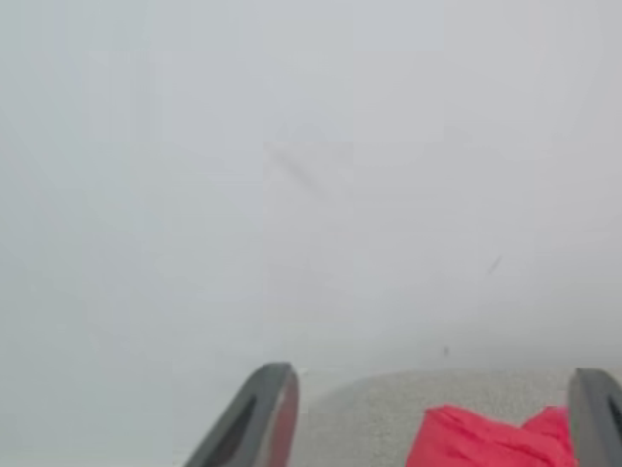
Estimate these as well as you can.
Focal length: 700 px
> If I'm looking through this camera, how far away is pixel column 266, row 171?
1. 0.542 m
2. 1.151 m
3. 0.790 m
1
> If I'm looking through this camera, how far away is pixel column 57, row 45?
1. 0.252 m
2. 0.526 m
2
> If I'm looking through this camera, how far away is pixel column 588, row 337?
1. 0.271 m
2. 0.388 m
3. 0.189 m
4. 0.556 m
4
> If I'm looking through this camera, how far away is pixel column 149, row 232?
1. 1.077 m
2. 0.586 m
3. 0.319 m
2
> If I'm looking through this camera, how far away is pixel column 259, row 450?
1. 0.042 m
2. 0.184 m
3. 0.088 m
3
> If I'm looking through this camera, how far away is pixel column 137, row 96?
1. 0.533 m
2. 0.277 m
1
